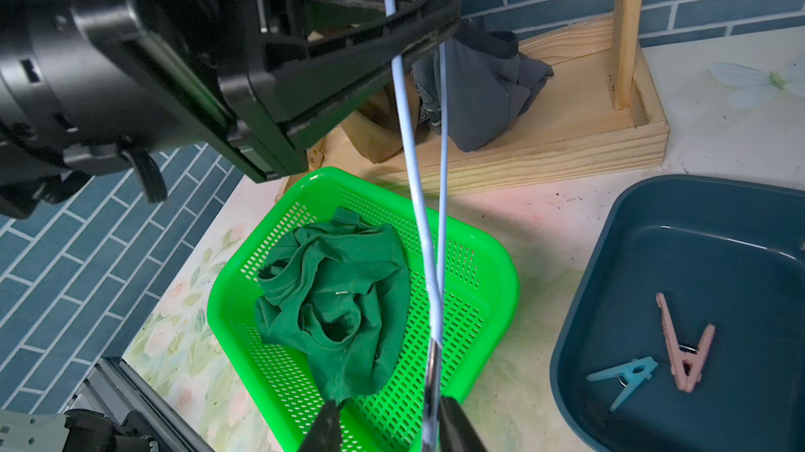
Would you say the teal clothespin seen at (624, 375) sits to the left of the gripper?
No.
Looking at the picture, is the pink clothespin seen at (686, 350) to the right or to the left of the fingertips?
Right.
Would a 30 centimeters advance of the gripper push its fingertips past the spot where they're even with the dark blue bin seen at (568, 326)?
Yes.
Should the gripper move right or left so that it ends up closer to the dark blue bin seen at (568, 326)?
Right.
